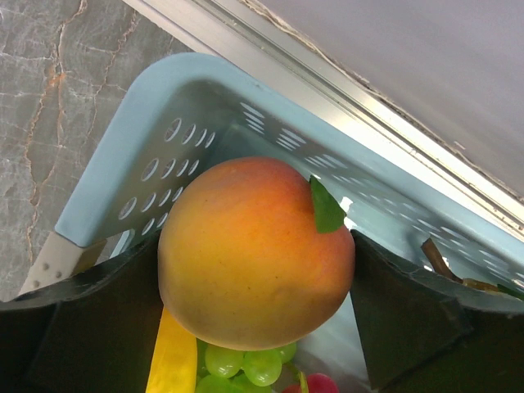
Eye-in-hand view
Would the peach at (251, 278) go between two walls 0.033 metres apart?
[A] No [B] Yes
A

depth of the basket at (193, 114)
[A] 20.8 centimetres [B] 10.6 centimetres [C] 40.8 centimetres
B

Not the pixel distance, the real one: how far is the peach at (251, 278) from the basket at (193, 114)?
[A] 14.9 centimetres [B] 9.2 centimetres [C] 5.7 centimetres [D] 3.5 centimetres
C

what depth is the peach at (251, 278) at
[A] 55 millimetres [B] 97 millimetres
B

